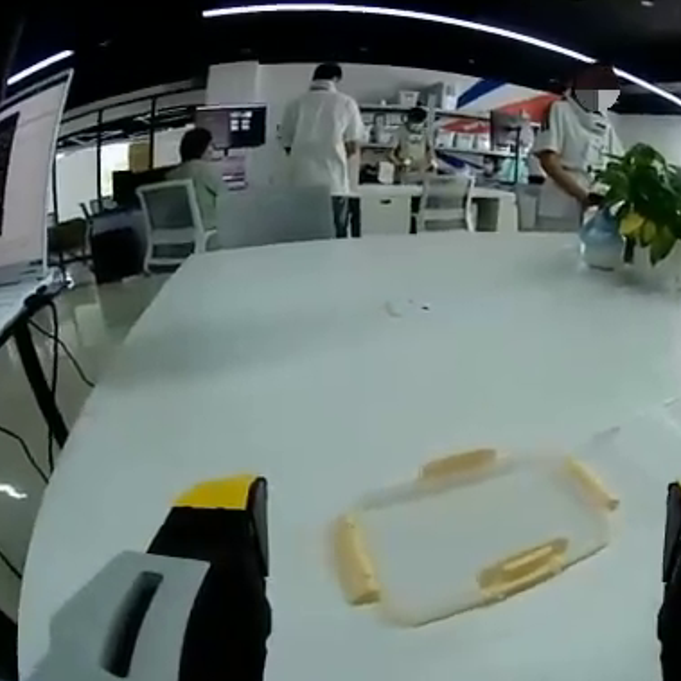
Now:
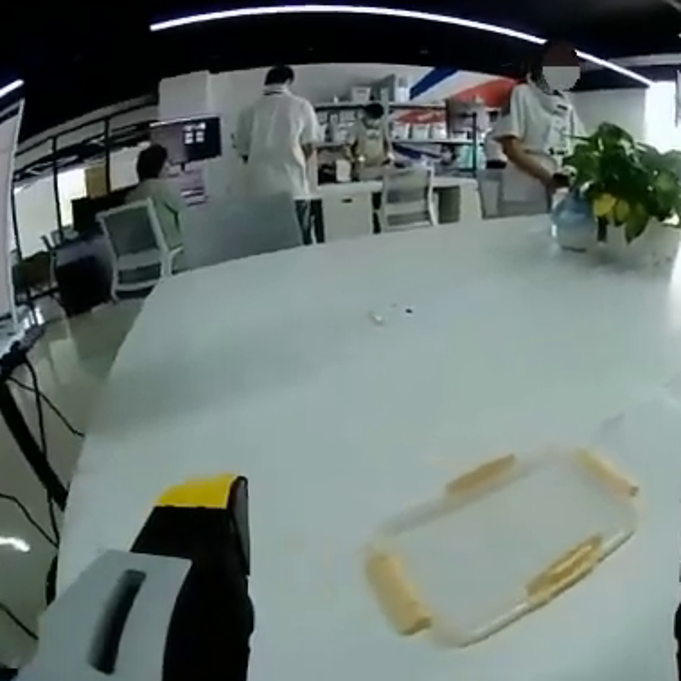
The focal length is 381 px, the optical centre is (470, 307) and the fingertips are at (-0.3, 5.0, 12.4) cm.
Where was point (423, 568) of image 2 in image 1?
[384, 544]
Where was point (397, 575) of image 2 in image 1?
[357, 546]
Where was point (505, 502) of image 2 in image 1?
[479, 495]
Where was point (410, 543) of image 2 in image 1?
[376, 519]
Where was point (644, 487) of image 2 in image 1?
[623, 503]
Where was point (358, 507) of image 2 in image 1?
[336, 480]
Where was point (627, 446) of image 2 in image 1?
[617, 460]
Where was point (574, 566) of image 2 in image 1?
[532, 566]
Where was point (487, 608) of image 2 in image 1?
[440, 593]
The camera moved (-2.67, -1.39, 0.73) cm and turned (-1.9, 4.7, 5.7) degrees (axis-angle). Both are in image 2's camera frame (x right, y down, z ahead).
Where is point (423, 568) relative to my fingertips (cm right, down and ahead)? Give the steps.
Same point in image 1: (384, 544)
Lens distortion: large, but it has little effect on this depth
Corrected for the turn = (384, 544) rotated by (1.9, -4.7, -5.7) degrees = (376, 540)
Parallax in x = 376 - 423 = -47 px
Pixels from centre = 376 - 470 = -94 px
Depth = (focal length * move right - pixels from centre * move ahead) / parallax = (381 * (-2.67) - (-94) * 0.73) / (-47) = (-1017.27 - (-68.62)) / (-47) = -948.65 / (-47) = 20.2 cm
Right of the camera ~ -3.1 cm
Down from the camera ~ 16.8 cm
Offset = (right, down, depth) - fingertips = (-3.1, 16.8, 20.2) - (-0.3, 5.0, 12.4) = (-2.8, 11.8, 7.8) cm
Between the fingers? no
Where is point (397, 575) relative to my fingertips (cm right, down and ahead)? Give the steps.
Same point in image 1: (357, 546)
Lens distortion: large, but it has little effect on this depth
Corrected for the turn = (357, 546) rotated by (1.9, -4.7, -5.7) degrees = (349, 546)
Parallax in x = 349 - 397 = -48 px
Pixels from centre = 349 - 470 = -121 px
Depth = (focal length * move right - pixels from centre * move ahead) / parallax = (381 * (-2.67) - (-121) * 0.73) / (-48) = (-1017.27 - (-88.33)) / (-48) = -928.94 / (-48) = 19.4 cm
Right of the camera ~ -4.6 cm
Down from the camera ~ 17.0 cm
Offset = (right, down, depth) - fingertips = (-4.6, 17.0, 19.4) - (-0.3, 5.0, 12.4) = (-4.3, 12.0, 7.0) cm
Between the fingers? no
